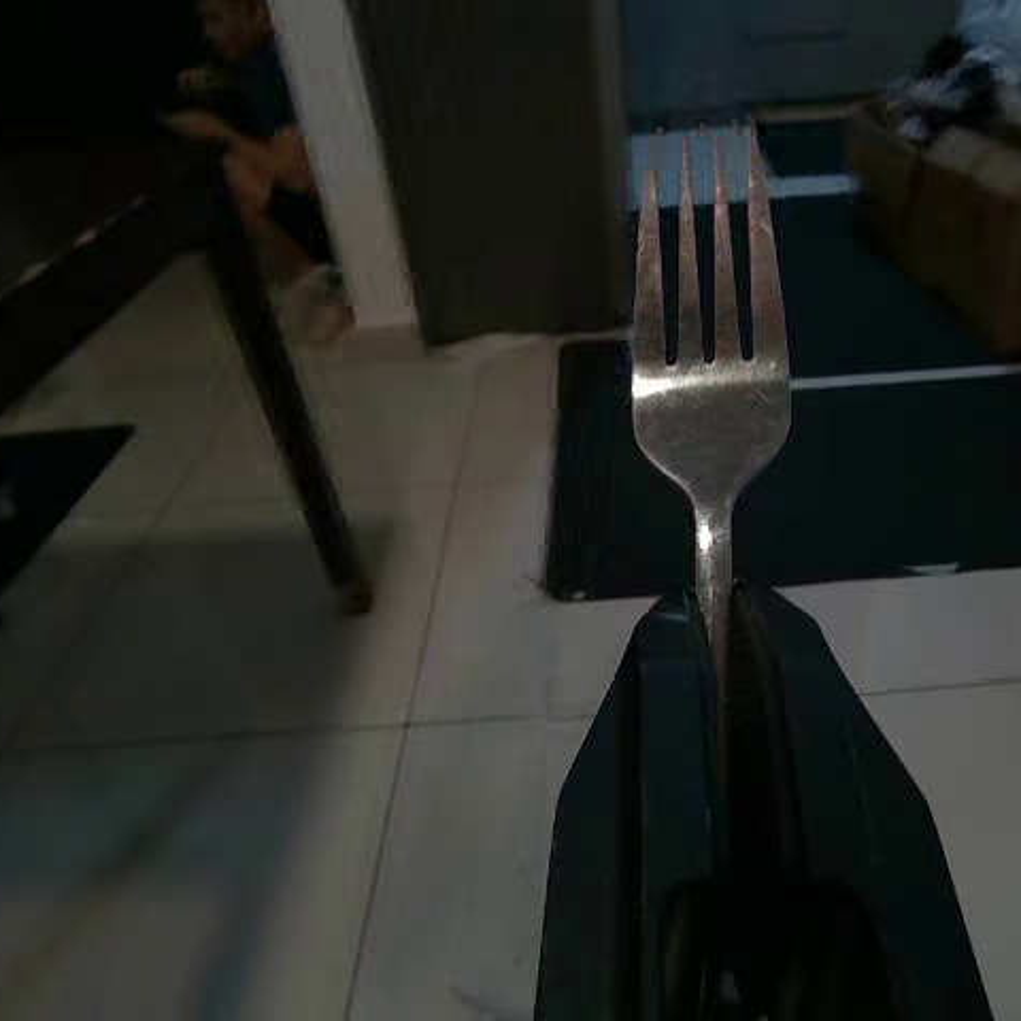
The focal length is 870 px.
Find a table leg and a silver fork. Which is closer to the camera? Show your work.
Table leg: pixel (228, 245), depth ≈ 91.3 cm
Silver fork: pixel (711, 420), depth ≈ 12.1 cm
Comparison: 12.1 < 91.3
Closer to the camera: silver fork
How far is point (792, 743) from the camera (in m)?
0.075
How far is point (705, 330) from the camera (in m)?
0.135
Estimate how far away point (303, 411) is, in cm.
106.5
